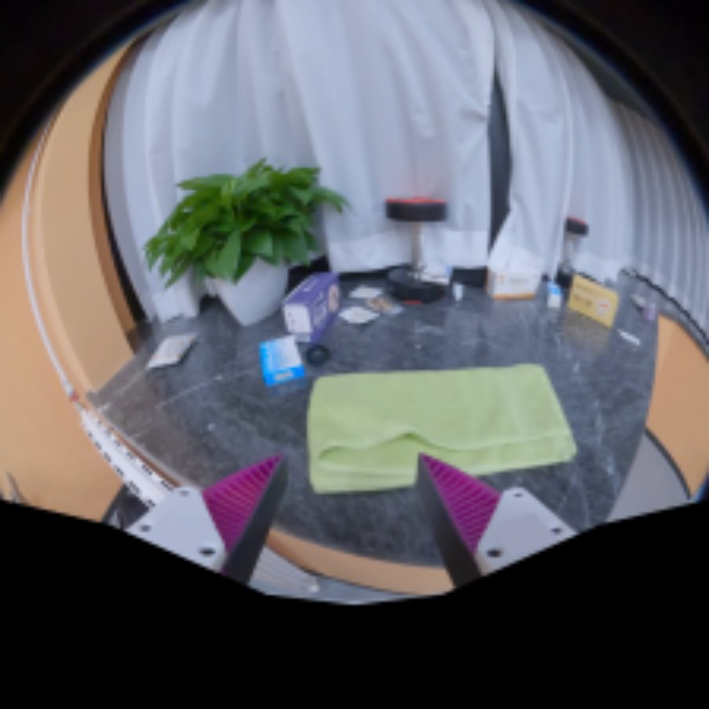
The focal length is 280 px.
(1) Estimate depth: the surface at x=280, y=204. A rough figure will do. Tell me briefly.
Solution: Around 493 mm.
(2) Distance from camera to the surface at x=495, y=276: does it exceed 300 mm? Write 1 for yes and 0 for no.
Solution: 1
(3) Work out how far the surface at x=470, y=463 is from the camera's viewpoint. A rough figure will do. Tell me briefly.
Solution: Estimated at 301 mm.
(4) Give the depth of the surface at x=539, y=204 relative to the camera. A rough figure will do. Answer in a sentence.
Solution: It's 584 mm away.
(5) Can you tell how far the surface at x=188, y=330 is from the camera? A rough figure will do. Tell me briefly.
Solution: Maybe 699 mm.
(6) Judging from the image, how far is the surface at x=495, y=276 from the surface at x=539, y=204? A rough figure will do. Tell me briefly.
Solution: About 290 mm apart.
